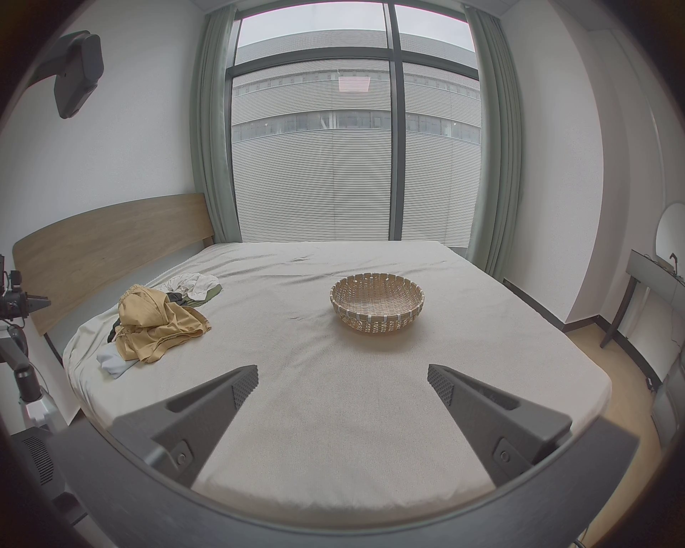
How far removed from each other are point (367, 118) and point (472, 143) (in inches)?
35.14

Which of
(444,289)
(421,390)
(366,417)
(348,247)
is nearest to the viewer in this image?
(366,417)

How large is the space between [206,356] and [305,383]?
11.26 inches

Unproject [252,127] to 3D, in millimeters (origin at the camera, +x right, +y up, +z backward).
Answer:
(-764, 1256, -1218)

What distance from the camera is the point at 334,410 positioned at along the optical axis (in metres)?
0.292

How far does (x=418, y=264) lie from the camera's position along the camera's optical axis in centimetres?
95.6

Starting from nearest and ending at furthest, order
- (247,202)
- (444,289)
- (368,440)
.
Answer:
(368,440), (444,289), (247,202)

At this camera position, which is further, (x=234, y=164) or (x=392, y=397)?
(x=234, y=164)

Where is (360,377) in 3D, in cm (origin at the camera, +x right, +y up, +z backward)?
(3.8, -21.4, -35.7)

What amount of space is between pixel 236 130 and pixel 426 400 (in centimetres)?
207.2

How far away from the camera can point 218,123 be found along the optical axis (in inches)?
40.67

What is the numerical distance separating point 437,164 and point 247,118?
1.642m

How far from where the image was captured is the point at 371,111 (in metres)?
1.178

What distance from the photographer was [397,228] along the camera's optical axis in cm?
143.9

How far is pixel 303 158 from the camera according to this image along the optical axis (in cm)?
134.1

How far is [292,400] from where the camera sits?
0.310 metres

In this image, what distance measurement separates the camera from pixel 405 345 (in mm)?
431

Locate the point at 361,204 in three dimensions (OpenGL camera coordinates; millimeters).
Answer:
(165, 584, -1487)

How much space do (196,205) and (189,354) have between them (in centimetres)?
139.4

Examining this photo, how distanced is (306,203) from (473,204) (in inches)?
56.41

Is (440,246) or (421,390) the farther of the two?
(440,246)

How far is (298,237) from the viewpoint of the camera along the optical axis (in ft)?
5.193

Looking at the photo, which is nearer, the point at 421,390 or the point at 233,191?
the point at 421,390
